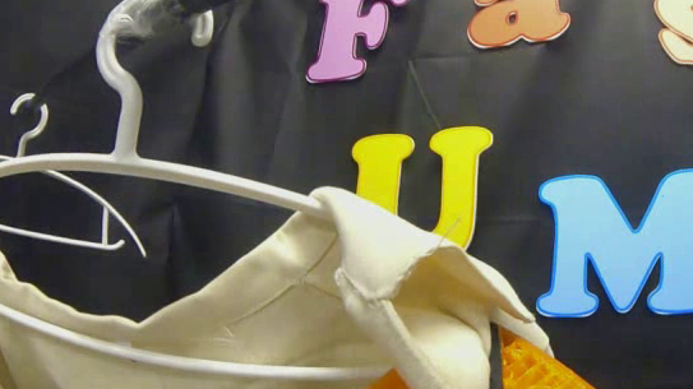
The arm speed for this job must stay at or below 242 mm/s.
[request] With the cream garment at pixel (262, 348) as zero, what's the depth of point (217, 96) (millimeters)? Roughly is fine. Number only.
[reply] 1228
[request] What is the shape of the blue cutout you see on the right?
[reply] It is shaped like the letter M.
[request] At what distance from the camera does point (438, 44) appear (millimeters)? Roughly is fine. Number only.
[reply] 871
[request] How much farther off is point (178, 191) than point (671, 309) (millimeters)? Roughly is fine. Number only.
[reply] 818
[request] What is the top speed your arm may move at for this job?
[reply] 242 mm/s
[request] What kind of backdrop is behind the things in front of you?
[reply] A black backdrop with colourful letters
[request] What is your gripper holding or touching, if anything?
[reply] My gripper appears to be touching the cream fabric.
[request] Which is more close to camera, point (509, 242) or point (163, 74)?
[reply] point (509, 242)
